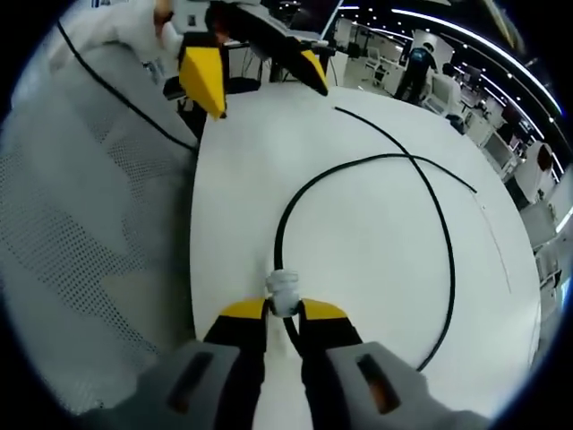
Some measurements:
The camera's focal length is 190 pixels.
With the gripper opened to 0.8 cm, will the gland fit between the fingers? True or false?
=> false
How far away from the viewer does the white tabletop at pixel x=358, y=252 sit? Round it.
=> 19 cm
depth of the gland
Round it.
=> 12 cm
